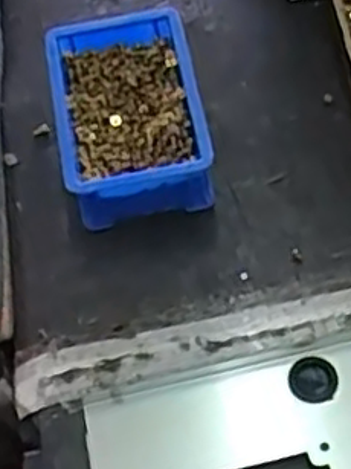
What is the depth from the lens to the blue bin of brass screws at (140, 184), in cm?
63.2
